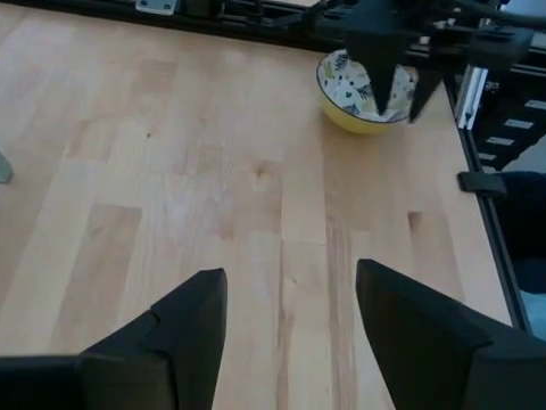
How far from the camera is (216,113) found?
437mm

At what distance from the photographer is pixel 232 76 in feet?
1.547

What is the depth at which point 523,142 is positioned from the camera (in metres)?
0.673

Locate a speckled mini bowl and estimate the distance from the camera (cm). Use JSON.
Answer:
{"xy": [360, 88], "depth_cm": 45.5}

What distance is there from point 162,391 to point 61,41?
1.716 ft

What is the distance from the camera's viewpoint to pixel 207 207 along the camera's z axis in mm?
372

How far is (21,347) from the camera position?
278 millimetres

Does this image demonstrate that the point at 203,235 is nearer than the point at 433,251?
Yes

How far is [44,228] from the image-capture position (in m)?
0.330

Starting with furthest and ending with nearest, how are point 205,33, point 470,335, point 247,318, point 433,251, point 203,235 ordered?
point 205,33 > point 433,251 > point 203,235 > point 247,318 > point 470,335

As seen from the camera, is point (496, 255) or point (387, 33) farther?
point (496, 255)

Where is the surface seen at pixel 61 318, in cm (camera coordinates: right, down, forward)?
(-17.6, 9.4, 29.5)

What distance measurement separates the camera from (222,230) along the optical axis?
0.362 meters

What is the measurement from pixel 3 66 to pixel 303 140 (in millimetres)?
362

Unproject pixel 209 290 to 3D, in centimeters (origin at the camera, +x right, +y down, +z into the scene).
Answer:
(-1.5, 2.0, 8.4)

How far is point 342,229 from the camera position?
0.388 metres

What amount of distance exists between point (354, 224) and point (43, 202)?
312 millimetres

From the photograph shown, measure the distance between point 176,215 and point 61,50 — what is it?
0.274 meters
